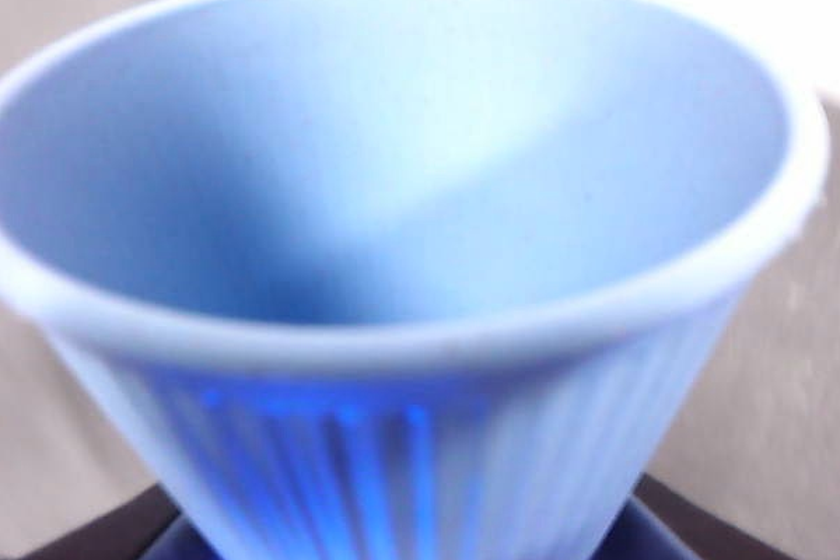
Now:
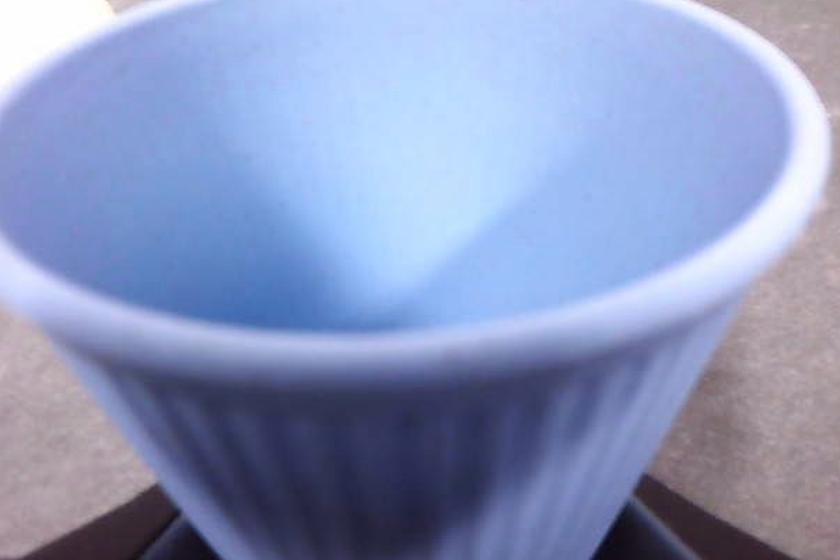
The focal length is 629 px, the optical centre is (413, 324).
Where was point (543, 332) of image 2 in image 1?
moved
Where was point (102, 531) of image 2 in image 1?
on the gripper
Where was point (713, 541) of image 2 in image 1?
on the gripper
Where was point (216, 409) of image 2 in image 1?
on the gripper
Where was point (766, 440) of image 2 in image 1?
[693, 462]
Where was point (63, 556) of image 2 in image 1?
on the gripper
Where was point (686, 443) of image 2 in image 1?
[661, 456]
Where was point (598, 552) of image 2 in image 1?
on the gripper
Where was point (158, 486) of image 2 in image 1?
on the gripper
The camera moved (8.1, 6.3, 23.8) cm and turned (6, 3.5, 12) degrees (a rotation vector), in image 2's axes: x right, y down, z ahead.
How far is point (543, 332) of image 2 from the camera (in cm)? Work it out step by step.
Same point in image 1: it moved, so can't triangulate
Estimated depth: about 4.5 cm
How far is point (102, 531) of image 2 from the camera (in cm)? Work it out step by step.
Same point in image 1: it moves with the camera, so can't triangulate
Estimated depth: about 8.7 cm
